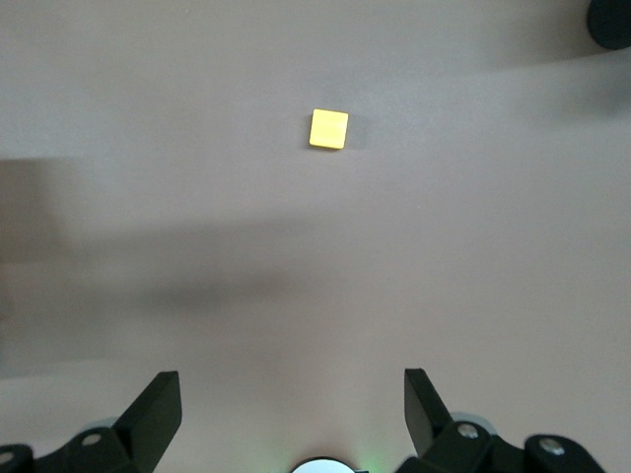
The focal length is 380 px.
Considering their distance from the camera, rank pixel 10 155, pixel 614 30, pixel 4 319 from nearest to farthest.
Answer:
pixel 614 30 < pixel 10 155 < pixel 4 319

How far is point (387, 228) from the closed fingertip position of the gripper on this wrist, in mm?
472

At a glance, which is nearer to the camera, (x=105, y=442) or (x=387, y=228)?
(x=105, y=442)

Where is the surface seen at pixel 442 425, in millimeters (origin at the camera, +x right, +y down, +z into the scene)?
(37, 56, 114)

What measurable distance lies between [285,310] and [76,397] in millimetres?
416

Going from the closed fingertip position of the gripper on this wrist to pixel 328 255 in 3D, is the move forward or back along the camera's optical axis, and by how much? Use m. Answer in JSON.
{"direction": "forward", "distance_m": 0.460}

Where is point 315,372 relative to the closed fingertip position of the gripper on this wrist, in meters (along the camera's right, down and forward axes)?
(0.006, 0.177, 0.503)

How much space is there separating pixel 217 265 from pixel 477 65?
1.665ft

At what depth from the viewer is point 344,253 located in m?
0.622

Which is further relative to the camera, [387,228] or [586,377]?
[586,377]

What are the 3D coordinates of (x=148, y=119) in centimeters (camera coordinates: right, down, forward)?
(-25.9, -18.1, 58.0)

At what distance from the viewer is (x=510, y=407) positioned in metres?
0.680

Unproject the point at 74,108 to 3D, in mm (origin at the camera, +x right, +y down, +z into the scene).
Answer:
(-372, -198, 577)

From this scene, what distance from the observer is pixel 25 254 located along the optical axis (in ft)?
2.051

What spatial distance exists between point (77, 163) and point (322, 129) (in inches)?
15.35

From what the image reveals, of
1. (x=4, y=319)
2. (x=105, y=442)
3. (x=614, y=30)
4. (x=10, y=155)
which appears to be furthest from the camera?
(x=4, y=319)

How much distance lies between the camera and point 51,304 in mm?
643

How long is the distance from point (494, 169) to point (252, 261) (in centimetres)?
41.0

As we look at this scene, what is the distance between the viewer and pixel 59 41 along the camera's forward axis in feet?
1.830

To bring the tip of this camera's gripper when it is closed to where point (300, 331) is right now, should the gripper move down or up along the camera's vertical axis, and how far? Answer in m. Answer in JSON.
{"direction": "down", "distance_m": 0.100}

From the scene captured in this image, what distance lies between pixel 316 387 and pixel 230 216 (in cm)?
33.6

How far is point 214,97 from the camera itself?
1.882 feet

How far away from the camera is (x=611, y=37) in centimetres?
53.2

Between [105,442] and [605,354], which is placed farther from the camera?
[605,354]

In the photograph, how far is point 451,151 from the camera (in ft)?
1.930

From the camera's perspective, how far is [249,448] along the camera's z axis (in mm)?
700

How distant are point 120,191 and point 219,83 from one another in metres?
0.232
